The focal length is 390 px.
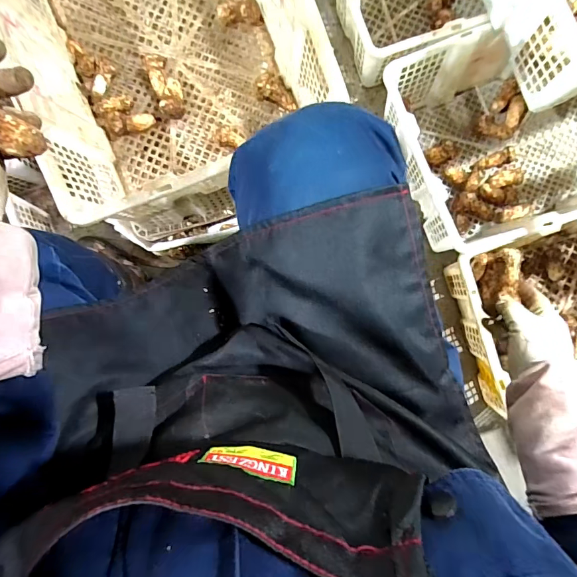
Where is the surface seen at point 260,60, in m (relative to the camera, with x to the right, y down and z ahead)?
(-0.043, -0.357, 0.617)

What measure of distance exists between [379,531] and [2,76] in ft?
1.376

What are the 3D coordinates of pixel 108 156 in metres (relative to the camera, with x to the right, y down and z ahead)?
(-0.275, -0.202, 0.600)

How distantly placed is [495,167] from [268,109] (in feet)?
1.706

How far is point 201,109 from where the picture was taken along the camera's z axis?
1.986ft

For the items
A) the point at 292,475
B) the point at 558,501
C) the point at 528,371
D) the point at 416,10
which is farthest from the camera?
the point at 416,10

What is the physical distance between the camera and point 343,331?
0.333m

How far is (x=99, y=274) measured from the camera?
1.771 feet

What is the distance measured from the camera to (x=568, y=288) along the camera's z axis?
0.816 m

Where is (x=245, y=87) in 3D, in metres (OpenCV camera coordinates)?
(-0.068, -0.313, 0.612)

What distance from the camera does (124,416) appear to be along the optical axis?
0.324 m

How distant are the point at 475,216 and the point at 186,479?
81.2 cm

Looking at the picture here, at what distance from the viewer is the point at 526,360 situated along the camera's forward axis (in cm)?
42.6

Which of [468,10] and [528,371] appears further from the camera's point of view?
[468,10]

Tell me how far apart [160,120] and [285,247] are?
0.413 metres

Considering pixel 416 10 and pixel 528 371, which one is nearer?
pixel 528 371

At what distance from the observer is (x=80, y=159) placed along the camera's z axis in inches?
21.04

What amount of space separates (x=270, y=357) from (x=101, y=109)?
1.618 ft

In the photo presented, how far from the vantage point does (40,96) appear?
48.6cm

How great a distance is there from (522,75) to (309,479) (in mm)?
741

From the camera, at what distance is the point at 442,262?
0.833m

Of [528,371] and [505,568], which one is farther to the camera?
[528,371]

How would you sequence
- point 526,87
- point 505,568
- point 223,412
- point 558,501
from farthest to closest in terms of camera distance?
1. point 526,87
2. point 558,501
3. point 223,412
4. point 505,568
